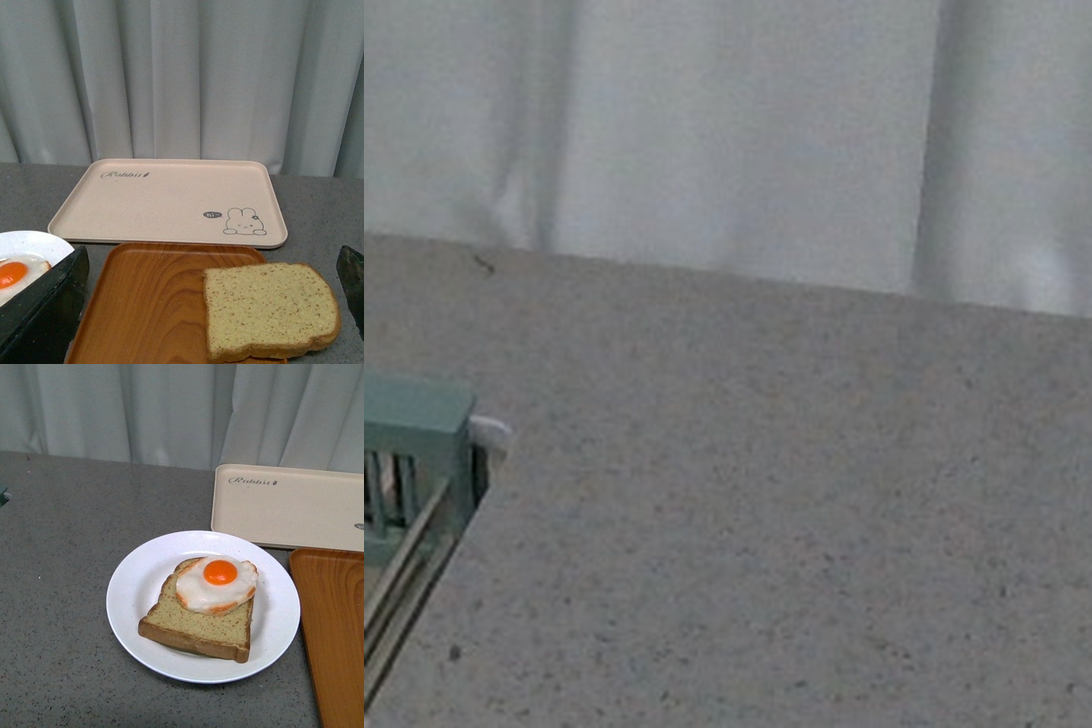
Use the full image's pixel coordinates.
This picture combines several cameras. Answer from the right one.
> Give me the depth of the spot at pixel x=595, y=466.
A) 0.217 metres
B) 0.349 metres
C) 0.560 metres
C) 0.560 metres
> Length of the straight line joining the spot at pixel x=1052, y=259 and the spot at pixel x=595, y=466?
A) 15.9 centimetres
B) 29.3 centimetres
B) 29.3 centimetres
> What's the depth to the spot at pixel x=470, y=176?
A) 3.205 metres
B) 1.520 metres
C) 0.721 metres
C) 0.721 metres
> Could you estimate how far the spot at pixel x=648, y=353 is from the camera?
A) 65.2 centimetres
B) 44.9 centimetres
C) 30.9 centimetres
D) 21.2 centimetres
A) 65.2 centimetres
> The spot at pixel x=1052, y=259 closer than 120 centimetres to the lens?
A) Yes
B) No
A) Yes
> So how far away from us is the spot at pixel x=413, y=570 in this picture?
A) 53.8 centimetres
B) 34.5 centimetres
A) 53.8 centimetres
